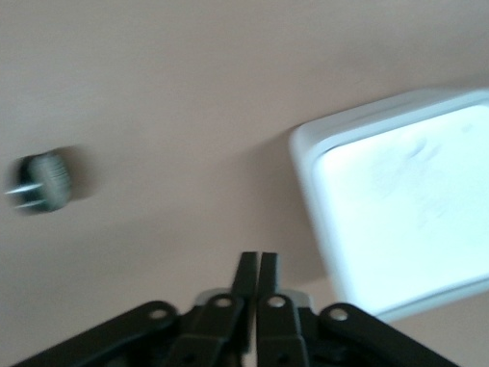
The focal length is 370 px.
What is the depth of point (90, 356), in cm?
9.1
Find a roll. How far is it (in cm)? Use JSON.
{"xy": [45, 183], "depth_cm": 31.8}
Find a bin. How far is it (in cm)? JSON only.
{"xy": [416, 201], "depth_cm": 25.2}
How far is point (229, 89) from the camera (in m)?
0.348
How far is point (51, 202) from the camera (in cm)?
32.3
